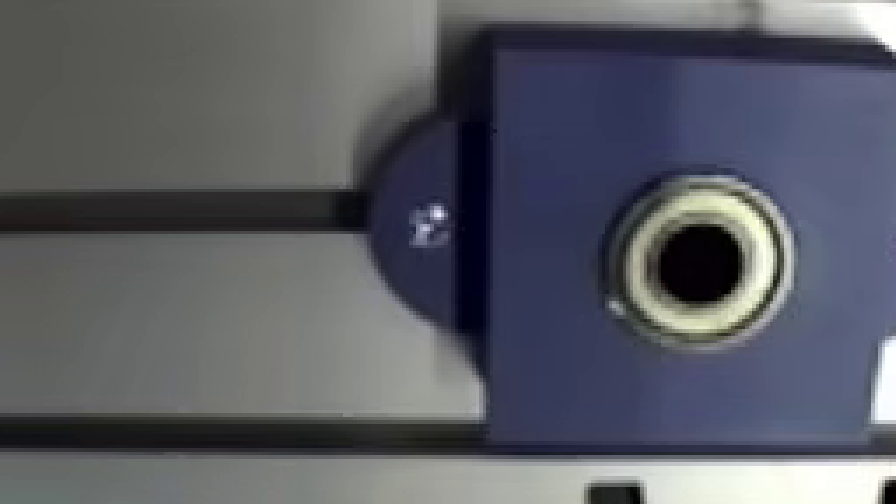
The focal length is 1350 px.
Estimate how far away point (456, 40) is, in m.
0.244
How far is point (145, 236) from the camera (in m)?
0.258
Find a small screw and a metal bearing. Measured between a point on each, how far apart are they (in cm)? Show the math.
Small screw: at (425, 222), depth: about 24.9 cm
Metal bearing: at (705, 253), depth: about 24.0 cm
Offset across the image: about 5.1 cm
Depth offset = 24.9 - 24.0 = 0.9 cm
Straight-line distance = sqrt(offset across the image^2 + depth offset^2) = sqrt(5.1^2 + 0.9^2) = 5.2 cm
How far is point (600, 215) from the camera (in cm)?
23.5
